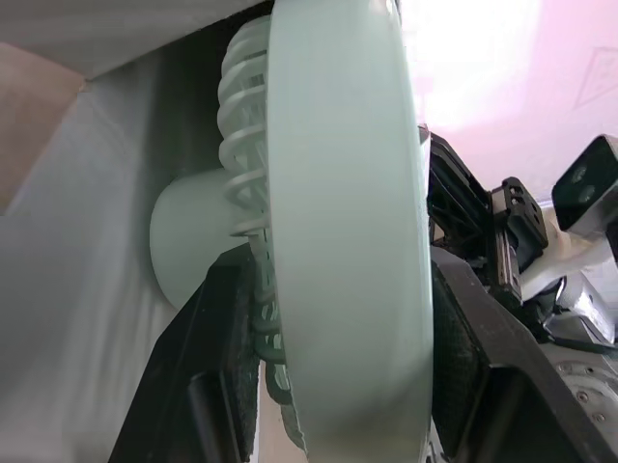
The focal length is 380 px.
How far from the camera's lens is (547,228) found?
0.224m

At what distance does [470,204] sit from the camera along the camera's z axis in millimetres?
226

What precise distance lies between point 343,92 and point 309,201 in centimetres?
1.8

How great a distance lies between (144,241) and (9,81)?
0.057m

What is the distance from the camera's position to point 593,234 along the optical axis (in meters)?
0.208

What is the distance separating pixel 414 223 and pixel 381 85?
0.023 metres

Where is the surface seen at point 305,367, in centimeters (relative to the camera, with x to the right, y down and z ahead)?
(-0.2, 2.2, 6.2)

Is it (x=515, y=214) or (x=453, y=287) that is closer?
(x=453, y=287)

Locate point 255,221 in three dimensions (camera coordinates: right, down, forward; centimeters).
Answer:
(-1.2, -0.2, 7.7)

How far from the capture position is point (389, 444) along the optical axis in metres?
0.067

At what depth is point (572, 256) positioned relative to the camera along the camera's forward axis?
21.3cm

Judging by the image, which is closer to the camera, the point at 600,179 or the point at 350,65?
the point at 350,65

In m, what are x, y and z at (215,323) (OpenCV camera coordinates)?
(-0.016, 0.015, 0.062)

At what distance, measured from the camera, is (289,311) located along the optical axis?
0.199 ft

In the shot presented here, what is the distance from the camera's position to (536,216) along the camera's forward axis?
0.224 meters

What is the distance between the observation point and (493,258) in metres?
0.213

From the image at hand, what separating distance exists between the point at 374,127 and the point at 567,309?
0.759 ft

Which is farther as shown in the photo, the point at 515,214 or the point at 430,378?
the point at 515,214

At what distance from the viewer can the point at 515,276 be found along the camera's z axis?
0.205 meters

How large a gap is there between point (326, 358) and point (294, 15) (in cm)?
5.9

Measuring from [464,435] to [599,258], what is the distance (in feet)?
0.641
